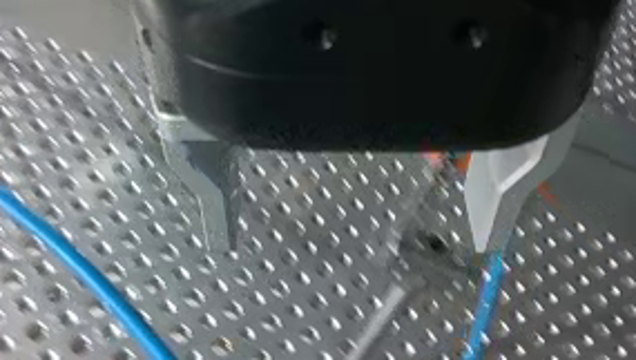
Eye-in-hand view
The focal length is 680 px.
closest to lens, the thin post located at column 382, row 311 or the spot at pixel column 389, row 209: The thin post located at column 382, row 311
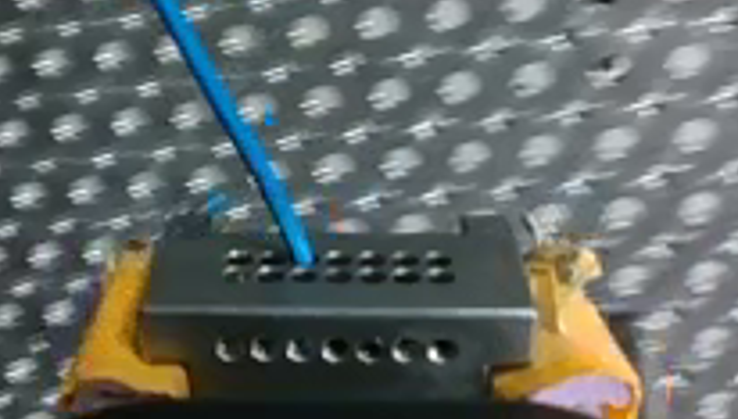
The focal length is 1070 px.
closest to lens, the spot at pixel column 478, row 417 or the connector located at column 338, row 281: The spot at pixel column 478, row 417
